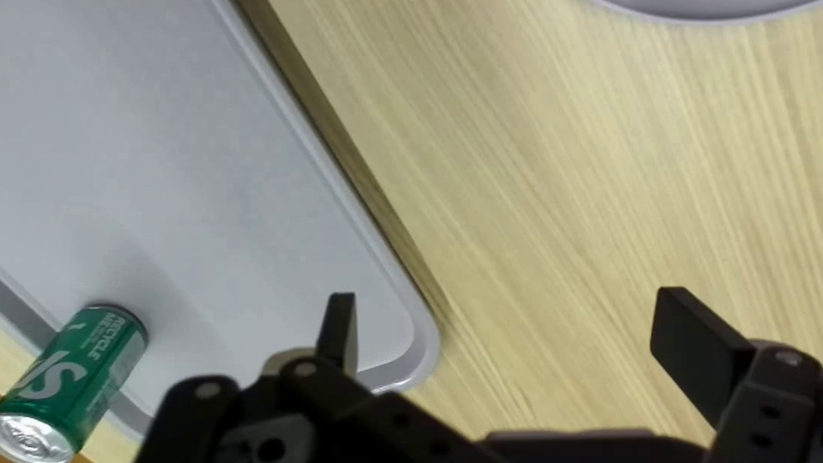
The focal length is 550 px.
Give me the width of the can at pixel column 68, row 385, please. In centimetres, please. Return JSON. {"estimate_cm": 5.6}
